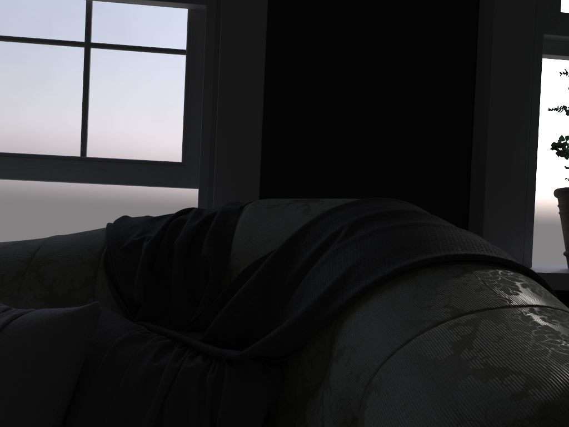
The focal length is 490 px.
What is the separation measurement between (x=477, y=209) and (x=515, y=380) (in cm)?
173

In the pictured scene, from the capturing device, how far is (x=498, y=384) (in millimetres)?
493

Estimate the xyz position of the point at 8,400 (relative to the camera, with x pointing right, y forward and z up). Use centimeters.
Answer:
(-54, 96, -34)

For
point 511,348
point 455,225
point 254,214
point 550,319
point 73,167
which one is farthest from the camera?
point 455,225

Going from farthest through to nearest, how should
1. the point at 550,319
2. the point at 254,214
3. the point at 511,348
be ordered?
the point at 254,214 → the point at 550,319 → the point at 511,348

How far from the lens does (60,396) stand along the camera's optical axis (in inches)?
40.0

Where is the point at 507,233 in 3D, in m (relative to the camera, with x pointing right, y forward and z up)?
(0.93, 2.05, -0.04)

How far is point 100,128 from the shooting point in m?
1.98

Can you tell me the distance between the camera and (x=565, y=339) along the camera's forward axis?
0.56 meters

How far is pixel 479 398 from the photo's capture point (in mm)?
490

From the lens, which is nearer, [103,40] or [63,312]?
[63,312]

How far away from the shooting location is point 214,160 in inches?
77.6

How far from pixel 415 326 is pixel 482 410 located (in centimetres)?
21

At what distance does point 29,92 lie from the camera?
1955 millimetres

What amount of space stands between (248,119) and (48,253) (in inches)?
35.2

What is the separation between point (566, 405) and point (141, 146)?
1829 millimetres

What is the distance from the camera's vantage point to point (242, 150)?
1.93m

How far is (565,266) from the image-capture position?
7.47ft

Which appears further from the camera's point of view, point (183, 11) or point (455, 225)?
point (455, 225)

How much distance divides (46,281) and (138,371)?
0.49m

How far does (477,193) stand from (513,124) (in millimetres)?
318

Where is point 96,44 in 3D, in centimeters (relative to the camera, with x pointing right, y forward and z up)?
(-75, 197, 71)

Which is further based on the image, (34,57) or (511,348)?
(34,57)
